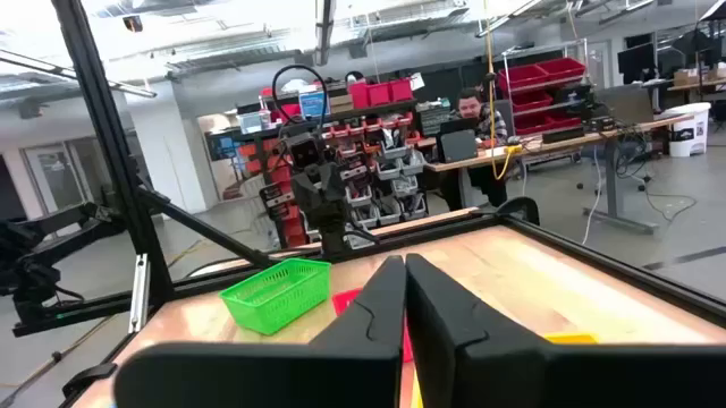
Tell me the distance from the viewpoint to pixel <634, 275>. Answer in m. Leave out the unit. 0.47
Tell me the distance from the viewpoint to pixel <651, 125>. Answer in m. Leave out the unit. 2.34
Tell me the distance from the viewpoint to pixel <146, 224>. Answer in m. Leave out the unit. 0.69
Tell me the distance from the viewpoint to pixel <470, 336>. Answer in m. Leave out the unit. 0.06
